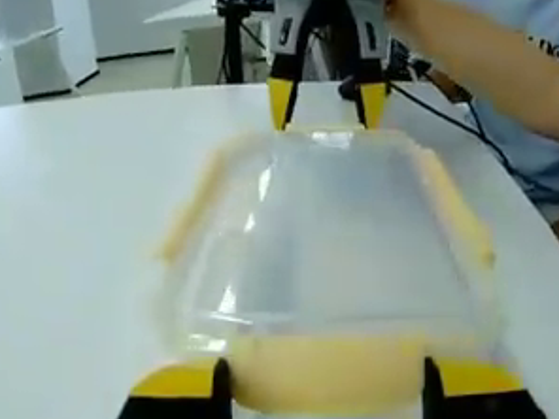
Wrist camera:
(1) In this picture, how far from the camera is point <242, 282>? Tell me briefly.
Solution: That's 20.8 centimetres.
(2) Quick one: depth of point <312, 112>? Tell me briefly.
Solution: Roughly 54.6 centimetres.
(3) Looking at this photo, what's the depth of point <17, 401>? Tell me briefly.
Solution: Maybe 19.2 centimetres.
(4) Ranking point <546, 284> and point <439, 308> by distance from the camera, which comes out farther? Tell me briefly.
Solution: Point <546, 284> is deeper.
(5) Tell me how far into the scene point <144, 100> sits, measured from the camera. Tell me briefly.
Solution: Roughly 65.1 centimetres from the viewpoint.
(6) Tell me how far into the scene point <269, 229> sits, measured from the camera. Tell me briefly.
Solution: It's about 22.9 centimetres away.
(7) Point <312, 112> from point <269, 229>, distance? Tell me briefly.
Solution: Roughly 35.4 centimetres in a straight line.
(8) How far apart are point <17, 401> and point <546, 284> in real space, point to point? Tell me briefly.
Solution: About 37.4 centimetres, straight-line.
